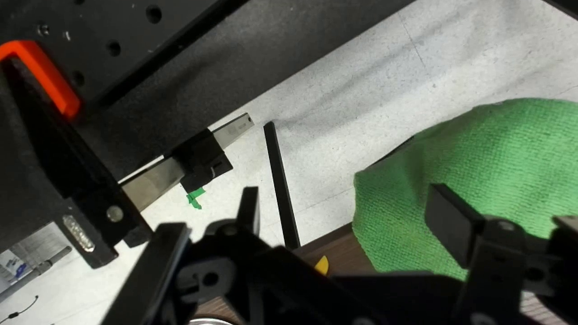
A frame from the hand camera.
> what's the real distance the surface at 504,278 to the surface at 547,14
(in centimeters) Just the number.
94.7
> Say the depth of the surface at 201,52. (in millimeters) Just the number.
155
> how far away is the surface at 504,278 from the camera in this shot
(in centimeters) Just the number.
8.5
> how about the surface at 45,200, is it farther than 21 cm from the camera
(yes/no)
no
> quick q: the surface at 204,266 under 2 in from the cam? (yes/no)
no
